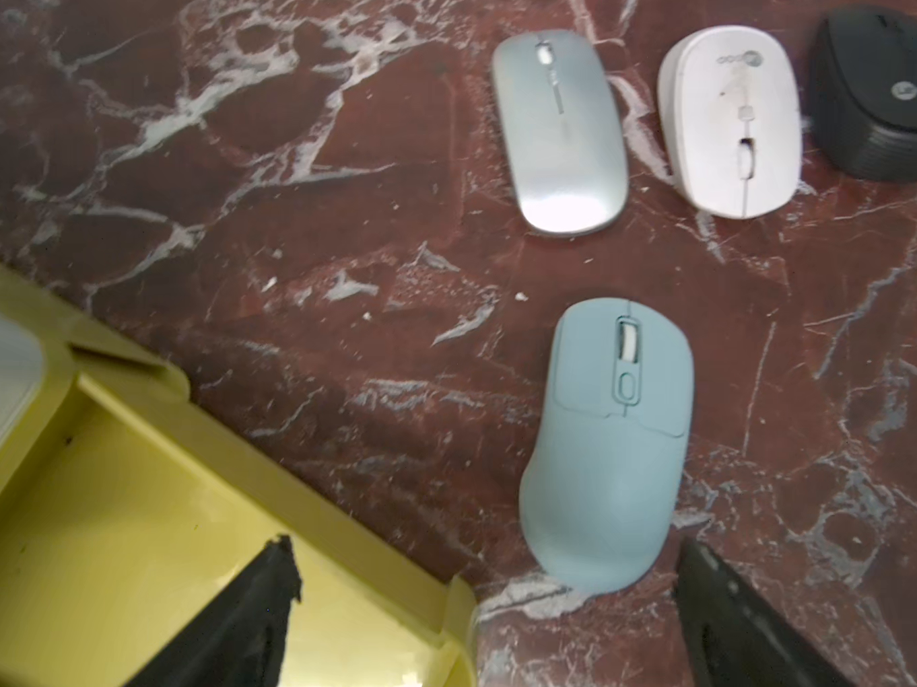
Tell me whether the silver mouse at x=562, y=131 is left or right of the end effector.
right

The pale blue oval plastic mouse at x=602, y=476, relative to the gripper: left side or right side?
right

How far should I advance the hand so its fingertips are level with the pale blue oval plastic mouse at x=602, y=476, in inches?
approx. 2.4 in

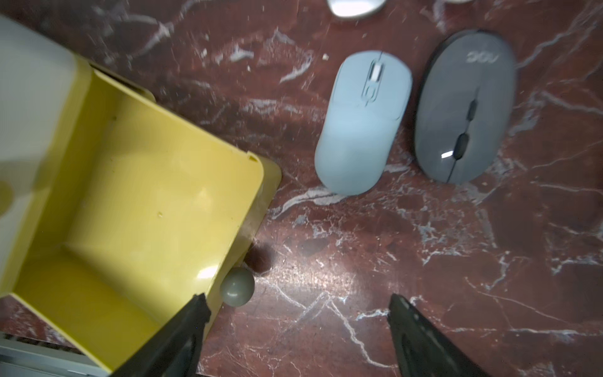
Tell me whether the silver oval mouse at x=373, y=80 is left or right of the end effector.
right

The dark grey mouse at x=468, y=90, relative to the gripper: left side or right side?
right

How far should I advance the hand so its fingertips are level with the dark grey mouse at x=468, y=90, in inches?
approx. 3.8 in

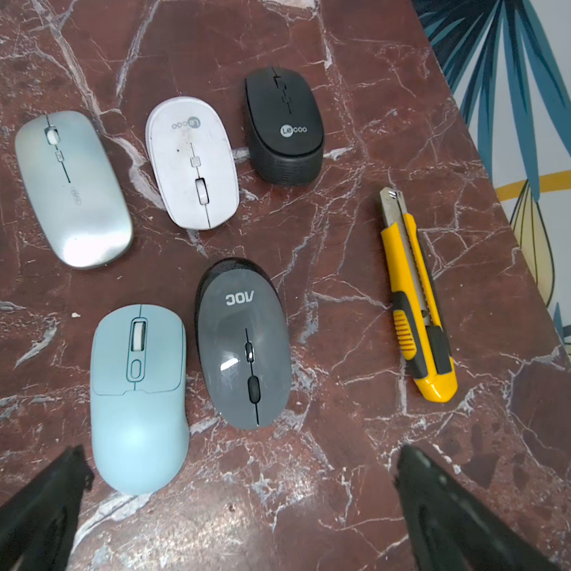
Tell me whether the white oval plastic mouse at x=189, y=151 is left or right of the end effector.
left

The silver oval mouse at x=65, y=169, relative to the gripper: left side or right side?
left

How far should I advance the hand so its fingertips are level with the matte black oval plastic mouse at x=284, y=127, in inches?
approx. 7.9 in

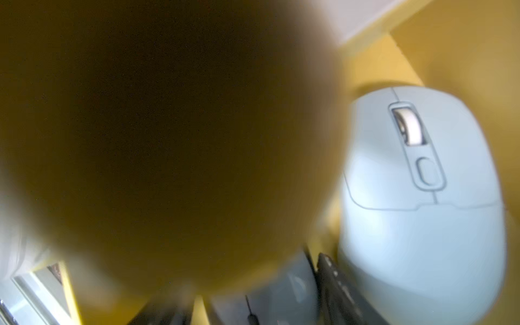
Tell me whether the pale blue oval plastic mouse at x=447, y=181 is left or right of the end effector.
right

